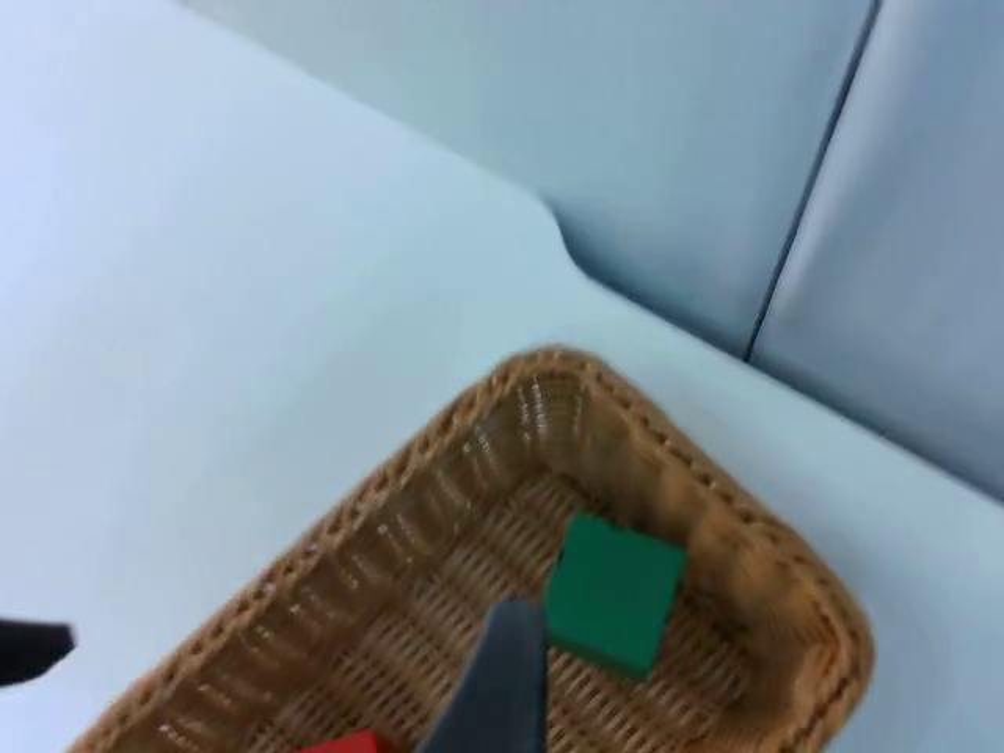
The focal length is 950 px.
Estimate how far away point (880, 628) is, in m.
0.423
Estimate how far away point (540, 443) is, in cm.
44.0
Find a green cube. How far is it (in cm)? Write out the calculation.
Location: (615, 593)
Edge pixels: (550, 576), (667, 618)
Span in pixels = sqrt((667 - 550)^2 + (618 - 576)^2) = 124 px
Real span: about 4.8 cm
Depth = focal length * real span / span in pixels = 950 * 4.8 / 124 = 36.8 cm
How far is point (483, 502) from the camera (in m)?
0.441
